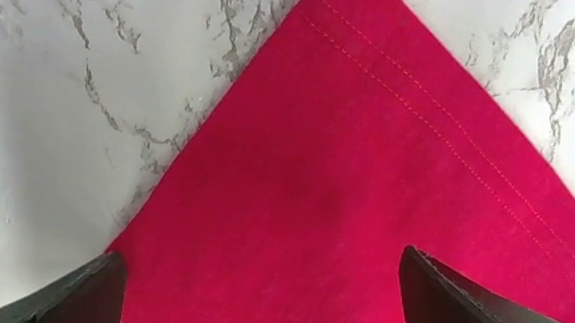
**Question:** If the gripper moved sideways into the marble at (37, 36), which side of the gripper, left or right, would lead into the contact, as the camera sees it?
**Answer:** Left.

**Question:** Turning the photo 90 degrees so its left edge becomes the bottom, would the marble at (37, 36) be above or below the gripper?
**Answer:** Below.

